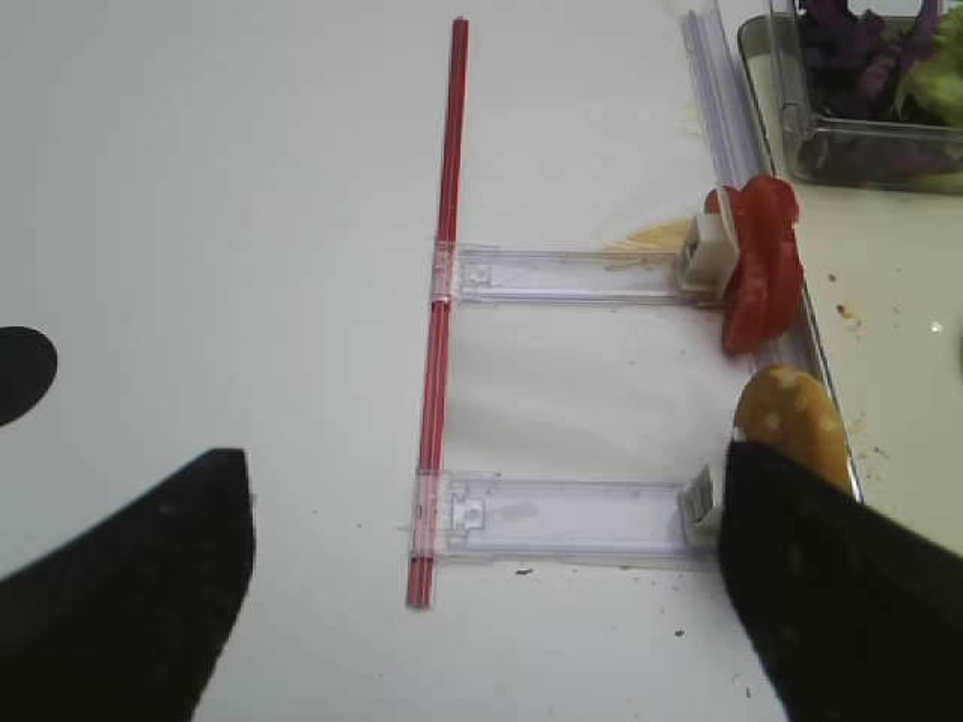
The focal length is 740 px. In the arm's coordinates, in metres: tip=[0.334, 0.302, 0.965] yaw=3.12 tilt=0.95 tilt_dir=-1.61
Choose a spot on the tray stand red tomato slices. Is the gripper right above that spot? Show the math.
Tray stand red tomato slices: pixel (760, 266)
Going straight down, the gripper lands at: (464, 682)
Error right in the image ~ 0.140 m
Error up in the image ~ 0.176 m
Image right, in the arm's axes = (cos(yaw), sin(yaw)) = (cos(3.12), sin(3.12)) = (-1.000, 0.022)
Image up, in the arm's axes = (-sin(yaw), cos(yaw)) = (-0.022, -1.000)
Move = error right * image right + error up * image up = 0.140 * (-1.000, 0.022) + 0.176 * (-0.022, -1.000) = (-0.144, -0.173) m
Target = tip + move = (0.334, 0.302) + (-0.144, -0.173) = (0.190, 0.129) m
Distance to move = sqrt((-0.144)**2 + (-0.173)**2) = 0.225 m
Lined up (within 0.02 m)? 0.225 >= 0.02, so no
